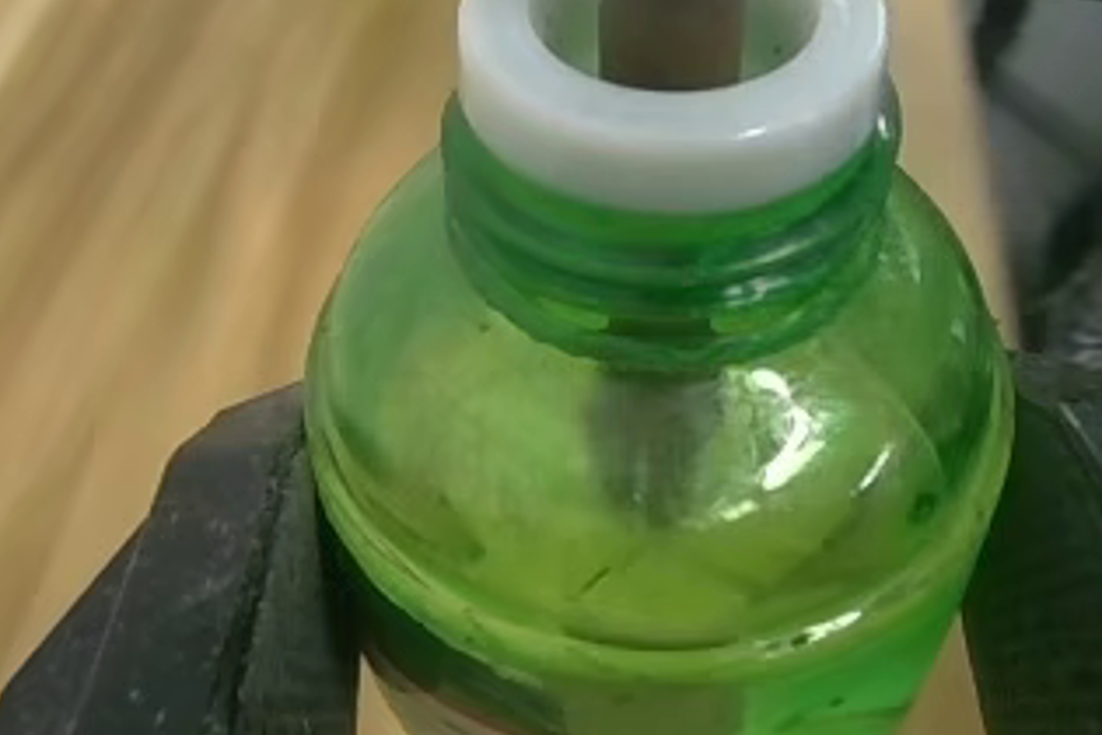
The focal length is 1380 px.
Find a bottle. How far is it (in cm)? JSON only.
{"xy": [662, 369], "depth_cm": 6.9}
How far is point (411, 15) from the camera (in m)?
0.364
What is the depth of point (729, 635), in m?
0.071
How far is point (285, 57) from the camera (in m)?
0.349
